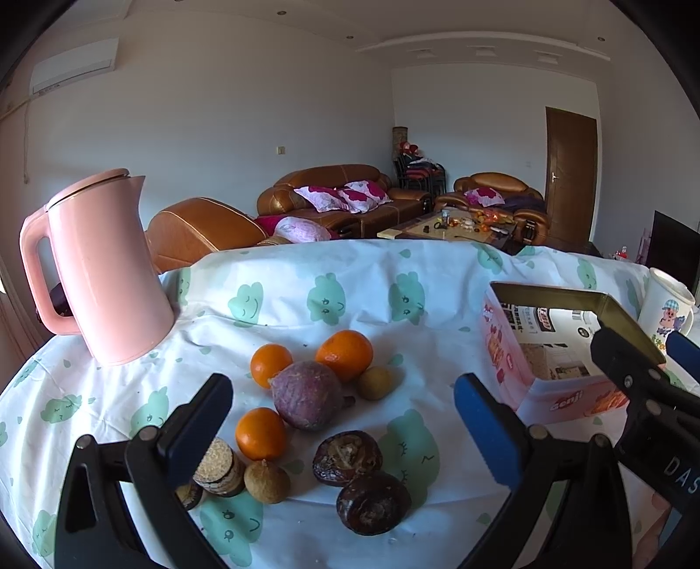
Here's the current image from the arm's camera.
3D distance between pixel [134, 182] and pixel [506, 196] - 3.93m
measured distance pixel [301, 190] to pixel [290, 278] - 2.34m
estimated depth of pixel [301, 190] - 2.39m
